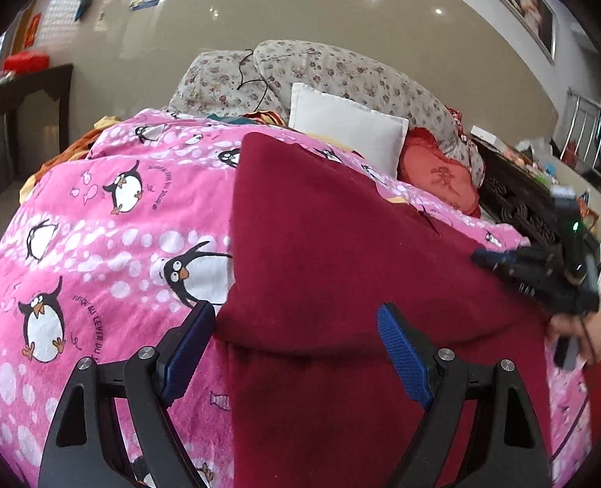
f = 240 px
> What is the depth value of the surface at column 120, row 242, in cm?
13.9 cm.
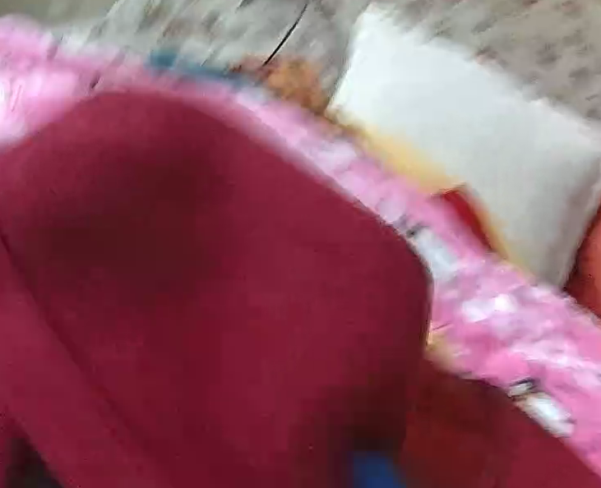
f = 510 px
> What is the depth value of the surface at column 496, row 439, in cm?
18.6 cm.
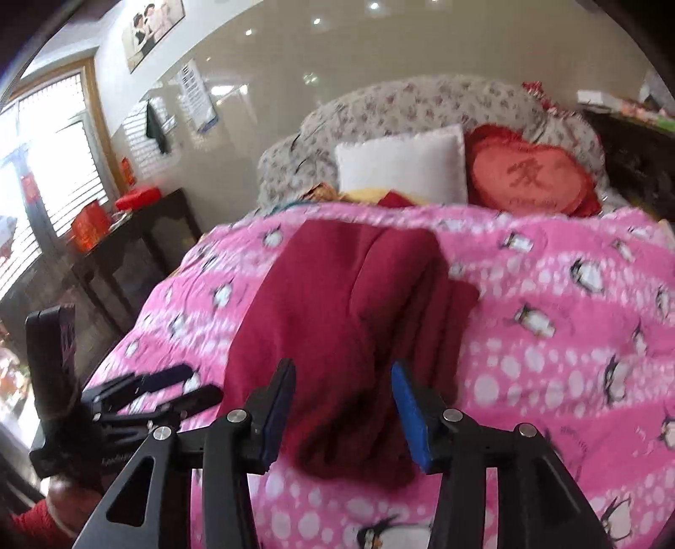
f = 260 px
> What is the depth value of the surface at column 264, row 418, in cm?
7.8 cm.
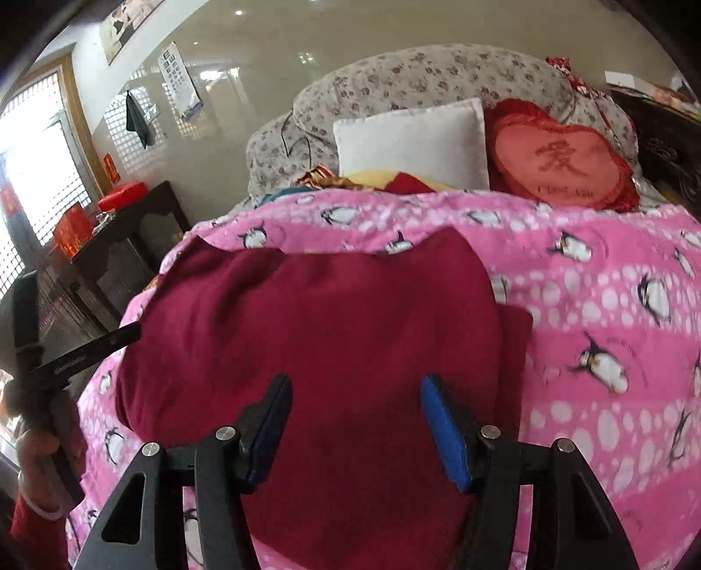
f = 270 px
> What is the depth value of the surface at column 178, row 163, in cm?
121.4 cm.
